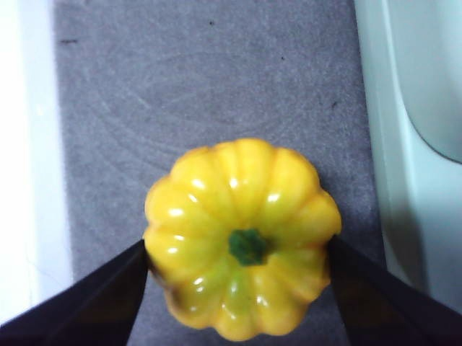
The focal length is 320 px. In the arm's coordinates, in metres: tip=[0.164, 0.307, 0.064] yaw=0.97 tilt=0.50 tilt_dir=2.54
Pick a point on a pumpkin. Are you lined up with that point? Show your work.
Pumpkin: at (241, 233)
Where the gripper would land: (239, 250)
Offset right in the image: about 0.001 m
Offset up in the image: about 0.007 m
Image right, in the arm's axes = (cos(yaw), sin(yaw)) = (cos(0.97), sin(0.97)) = (0.565, 0.825)
Image up, in the arm's axes = (-sin(yaw), cos(yaw)) = (-0.825, 0.565)
Move = offset right * image right + offset up * image up = 0.001 * (0.565, 0.825) + 0.007 * (-0.825, 0.565) = (-0.005, 0.005) m
New position = tip + move = (0.164, 0.307) + (-0.005, 0.005) = (0.159, 0.312) m
Distance to move = sqrt((-0.005)^2 + 0.005^2) = 0.007 m
Lined up (within 0.02 m)? 0.007 < 0.02, so yes
